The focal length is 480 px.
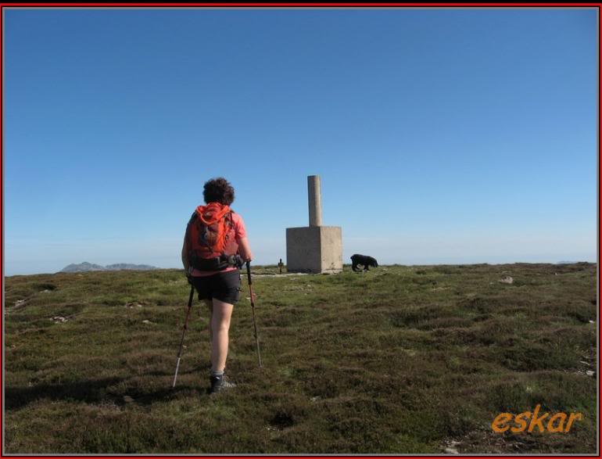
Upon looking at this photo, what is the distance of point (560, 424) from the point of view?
526 cm

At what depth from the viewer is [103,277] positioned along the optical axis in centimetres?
2222

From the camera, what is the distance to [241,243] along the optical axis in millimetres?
6179

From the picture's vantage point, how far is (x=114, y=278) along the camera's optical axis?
2154 centimetres

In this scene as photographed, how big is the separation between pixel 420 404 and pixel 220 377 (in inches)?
98.3

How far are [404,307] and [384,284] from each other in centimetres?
593

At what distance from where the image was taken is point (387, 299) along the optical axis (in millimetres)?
14343

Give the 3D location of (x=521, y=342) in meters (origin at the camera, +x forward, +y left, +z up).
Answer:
(8.55, -3.90, -2.00)

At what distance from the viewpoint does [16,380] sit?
707cm

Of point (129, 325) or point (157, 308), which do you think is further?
point (157, 308)

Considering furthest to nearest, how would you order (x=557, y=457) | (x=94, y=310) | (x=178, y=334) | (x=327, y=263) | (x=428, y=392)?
(x=327, y=263) → (x=94, y=310) → (x=178, y=334) → (x=428, y=392) → (x=557, y=457)

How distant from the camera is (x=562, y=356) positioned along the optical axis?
7.76 m

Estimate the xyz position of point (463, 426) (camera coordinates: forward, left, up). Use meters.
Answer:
(5.17, -1.74, -2.12)

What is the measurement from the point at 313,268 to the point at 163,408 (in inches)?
805

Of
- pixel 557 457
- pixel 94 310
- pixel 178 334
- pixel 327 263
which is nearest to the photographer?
pixel 557 457

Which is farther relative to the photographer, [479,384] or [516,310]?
[516,310]

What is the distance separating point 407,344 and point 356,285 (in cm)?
976

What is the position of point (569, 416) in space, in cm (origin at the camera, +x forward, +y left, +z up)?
(544, -303, -211)

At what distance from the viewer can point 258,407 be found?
5.68 meters

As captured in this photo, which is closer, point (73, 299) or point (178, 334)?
point (178, 334)

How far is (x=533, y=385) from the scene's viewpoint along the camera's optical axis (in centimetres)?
630

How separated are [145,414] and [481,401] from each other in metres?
3.92

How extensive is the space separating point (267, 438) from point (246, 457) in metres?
1.01
